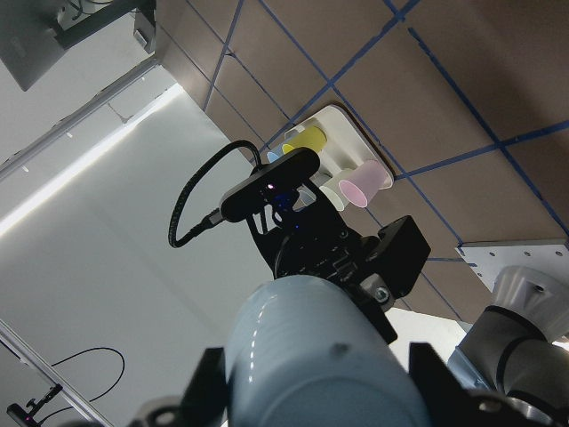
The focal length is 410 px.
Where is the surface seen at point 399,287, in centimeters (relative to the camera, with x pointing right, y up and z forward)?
(6.2, -4.4, 23.4)

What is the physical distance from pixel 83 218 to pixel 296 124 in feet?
5.468

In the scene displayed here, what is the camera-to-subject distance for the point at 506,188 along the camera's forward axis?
0.665 meters

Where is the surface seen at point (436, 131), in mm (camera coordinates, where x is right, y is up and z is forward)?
(246, 133, 687)

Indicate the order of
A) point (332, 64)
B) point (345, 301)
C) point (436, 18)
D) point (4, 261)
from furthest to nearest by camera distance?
point (4, 261)
point (332, 64)
point (436, 18)
point (345, 301)

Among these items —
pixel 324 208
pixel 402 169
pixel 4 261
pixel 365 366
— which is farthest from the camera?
pixel 4 261

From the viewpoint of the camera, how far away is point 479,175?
69.0 centimetres

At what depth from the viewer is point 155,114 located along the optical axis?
2.390 meters

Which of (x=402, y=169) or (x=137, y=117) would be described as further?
(x=137, y=117)

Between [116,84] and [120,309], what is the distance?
1332 millimetres

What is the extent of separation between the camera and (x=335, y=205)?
99.9cm

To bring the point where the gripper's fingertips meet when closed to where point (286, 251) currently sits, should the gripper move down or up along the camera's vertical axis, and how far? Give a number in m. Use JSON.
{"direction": "up", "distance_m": 0.031}

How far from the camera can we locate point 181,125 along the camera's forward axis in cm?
242.2

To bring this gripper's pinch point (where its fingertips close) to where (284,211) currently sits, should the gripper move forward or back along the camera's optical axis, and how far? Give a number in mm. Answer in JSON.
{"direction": "forward", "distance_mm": 162}

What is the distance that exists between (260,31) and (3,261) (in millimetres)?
1992

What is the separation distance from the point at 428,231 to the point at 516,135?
0.393 metres

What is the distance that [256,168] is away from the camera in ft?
1.115

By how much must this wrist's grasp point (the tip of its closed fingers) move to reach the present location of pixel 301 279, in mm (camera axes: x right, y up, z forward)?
(-5, 29, 27)

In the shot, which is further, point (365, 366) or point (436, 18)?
point (436, 18)

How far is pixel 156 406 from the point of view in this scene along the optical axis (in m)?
0.110

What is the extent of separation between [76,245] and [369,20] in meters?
2.076

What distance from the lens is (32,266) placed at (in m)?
2.132

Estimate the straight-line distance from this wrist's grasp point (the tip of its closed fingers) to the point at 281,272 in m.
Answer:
0.142

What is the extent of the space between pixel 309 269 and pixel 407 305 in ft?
3.901

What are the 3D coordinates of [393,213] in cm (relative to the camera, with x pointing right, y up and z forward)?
(25.2, -0.8, 100.0)

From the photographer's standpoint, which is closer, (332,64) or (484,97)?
(484,97)

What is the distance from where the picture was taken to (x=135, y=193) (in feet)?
7.568
